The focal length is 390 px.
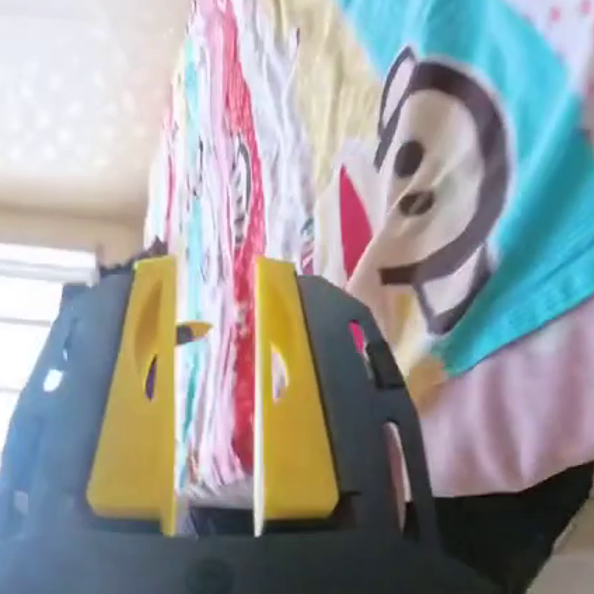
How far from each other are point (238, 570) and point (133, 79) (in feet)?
5.57

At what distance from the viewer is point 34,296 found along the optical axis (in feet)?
6.01

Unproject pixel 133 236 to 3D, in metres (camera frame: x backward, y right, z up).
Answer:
(-2.045, -0.911, 0.344)

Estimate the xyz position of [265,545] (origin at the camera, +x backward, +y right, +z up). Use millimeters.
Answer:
(-50, -3, -36)

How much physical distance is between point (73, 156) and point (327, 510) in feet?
6.53

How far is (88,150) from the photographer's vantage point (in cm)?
158.6

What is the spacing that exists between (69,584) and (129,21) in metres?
1.59

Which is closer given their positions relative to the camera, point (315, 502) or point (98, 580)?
point (98, 580)

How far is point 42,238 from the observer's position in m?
1.79

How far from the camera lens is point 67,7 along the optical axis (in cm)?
99.2

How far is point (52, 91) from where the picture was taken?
1.27 metres

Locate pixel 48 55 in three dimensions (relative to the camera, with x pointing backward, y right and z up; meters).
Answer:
(-1.125, -0.921, 0.950)

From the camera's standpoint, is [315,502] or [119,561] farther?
[315,502]

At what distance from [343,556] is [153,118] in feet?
5.89

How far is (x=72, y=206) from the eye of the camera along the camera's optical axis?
74.00 inches

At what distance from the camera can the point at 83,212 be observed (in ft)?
6.37

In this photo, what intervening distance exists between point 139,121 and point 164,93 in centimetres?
18.8

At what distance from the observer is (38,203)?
179.4 cm

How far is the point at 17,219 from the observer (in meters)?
1.76
